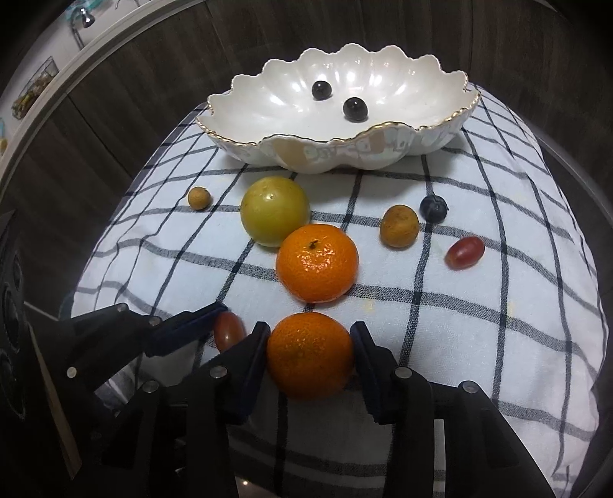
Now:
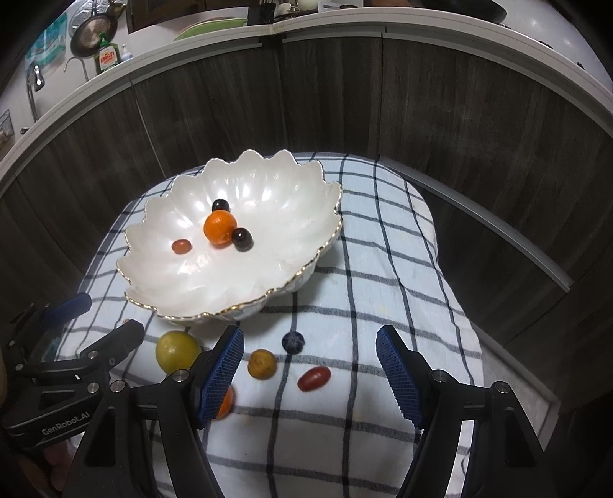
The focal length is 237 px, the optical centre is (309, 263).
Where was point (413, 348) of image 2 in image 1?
[551, 242]
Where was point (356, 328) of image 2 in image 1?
[497, 208]
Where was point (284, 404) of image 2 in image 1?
[427, 285]
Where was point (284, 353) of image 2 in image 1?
[422, 221]
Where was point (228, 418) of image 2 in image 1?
[345, 303]
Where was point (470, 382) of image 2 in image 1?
[596, 295]
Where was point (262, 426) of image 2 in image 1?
[398, 316]
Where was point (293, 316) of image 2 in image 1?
[427, 185]
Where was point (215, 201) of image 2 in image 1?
[316, 82]
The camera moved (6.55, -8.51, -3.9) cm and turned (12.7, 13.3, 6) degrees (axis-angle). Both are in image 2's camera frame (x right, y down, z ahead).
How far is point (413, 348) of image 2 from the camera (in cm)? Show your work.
In image 1: (551, 242)
Lens distortion: too large to triangulate
Depth ≈ 19.7 cm
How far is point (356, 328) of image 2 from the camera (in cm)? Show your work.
In image 1: (497, 208)
Lens distortion: too large to triangulate
Depth ≈ 21.9 cm
